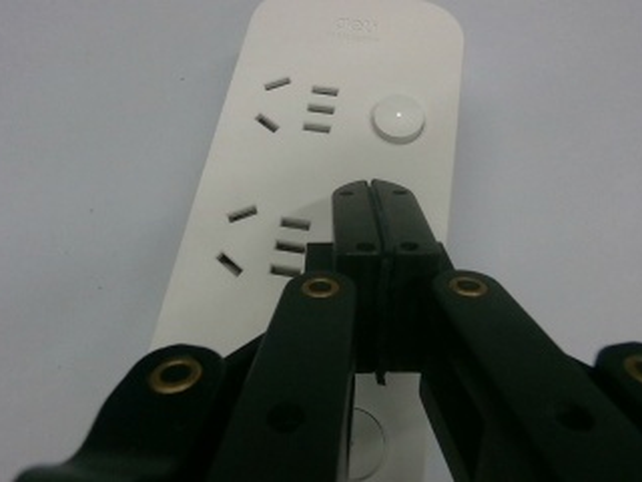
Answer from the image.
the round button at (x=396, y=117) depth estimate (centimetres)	12.2
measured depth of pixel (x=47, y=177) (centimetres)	16.1
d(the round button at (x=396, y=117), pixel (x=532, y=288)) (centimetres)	7.0
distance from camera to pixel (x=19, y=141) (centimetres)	16.7
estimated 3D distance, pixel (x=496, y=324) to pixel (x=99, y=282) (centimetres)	12.7
